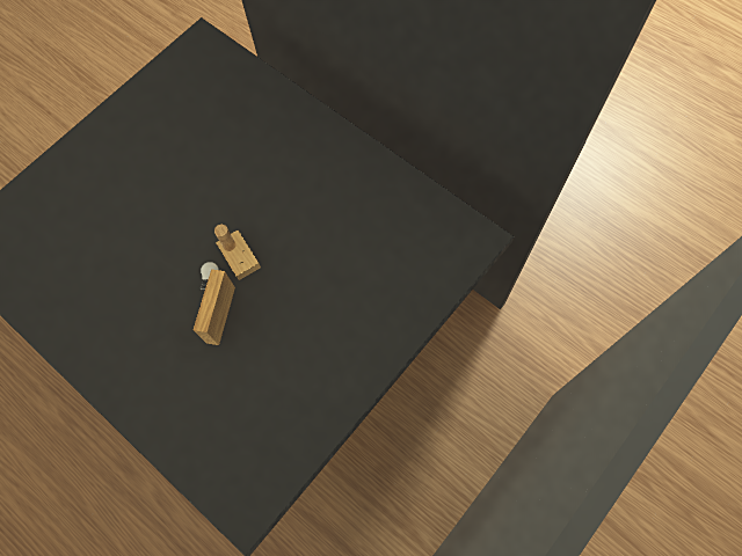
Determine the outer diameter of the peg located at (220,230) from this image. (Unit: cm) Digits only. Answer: 2
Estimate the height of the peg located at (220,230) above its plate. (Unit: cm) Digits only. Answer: 6
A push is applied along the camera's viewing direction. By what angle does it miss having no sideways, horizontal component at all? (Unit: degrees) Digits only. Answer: 21
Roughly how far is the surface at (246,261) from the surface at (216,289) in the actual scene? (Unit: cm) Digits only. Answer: 9
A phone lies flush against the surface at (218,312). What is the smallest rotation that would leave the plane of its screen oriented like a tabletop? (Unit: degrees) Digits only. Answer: 89
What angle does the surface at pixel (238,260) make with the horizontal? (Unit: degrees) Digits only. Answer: 2
